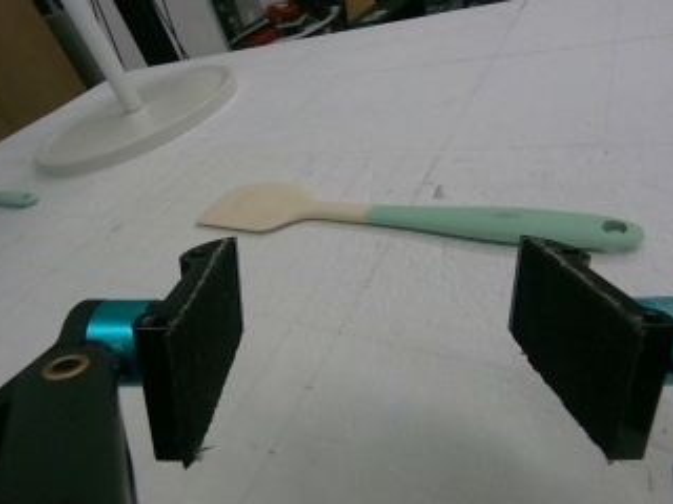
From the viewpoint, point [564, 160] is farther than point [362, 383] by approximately 6 centimetres.
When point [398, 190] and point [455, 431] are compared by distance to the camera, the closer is point [455, 431].
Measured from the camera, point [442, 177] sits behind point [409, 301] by 5 centimetres.
